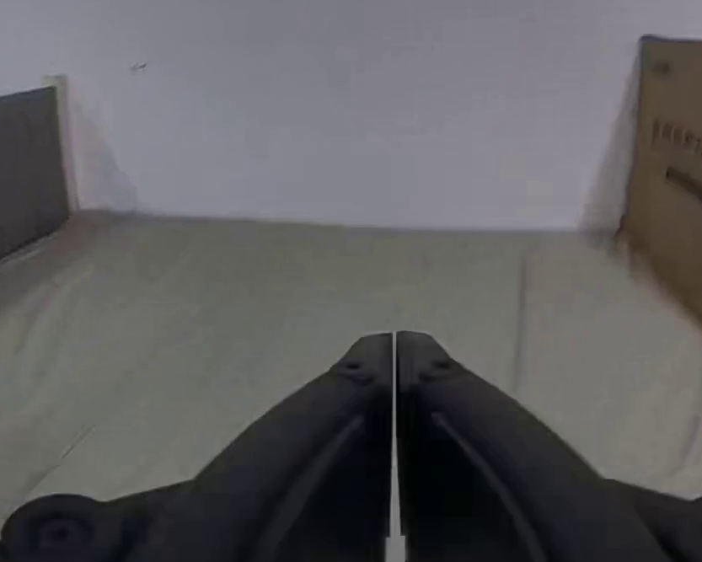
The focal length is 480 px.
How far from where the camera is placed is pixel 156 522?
2.17 inches

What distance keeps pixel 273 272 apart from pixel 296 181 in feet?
0.970

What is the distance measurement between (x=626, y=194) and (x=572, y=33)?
1.404 feet

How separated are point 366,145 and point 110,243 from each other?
647 millimetres

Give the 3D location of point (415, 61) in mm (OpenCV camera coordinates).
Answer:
(142, -479, 970)

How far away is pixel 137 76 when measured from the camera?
1069mm

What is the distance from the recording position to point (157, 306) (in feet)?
2.698

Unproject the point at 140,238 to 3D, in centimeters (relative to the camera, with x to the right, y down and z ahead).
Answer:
(-49.8, -7.7, 107.6)

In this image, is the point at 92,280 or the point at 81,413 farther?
the point at 92,280

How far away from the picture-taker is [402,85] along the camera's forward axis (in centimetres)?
100.0

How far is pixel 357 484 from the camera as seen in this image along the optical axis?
0.084m

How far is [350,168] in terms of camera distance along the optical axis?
3.637ft

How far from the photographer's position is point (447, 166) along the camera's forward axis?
107.6 cm

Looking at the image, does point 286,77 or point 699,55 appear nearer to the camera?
point 699,55

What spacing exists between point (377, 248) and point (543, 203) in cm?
42.3

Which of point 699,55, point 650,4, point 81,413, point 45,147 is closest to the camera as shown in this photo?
point 81,413

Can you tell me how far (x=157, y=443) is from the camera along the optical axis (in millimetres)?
550

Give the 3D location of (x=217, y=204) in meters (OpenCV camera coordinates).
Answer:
(-0.347, -0.185, 1.200)

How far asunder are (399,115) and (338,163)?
0.185 meters

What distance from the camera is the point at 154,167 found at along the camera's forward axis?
3.868 feet

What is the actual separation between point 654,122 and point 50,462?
1.235 meters

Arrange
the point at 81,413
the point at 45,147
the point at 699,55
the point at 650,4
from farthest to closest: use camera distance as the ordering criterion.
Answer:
the point at 45,147
the point at 650,4
the point at 699,55
the point at 81,413
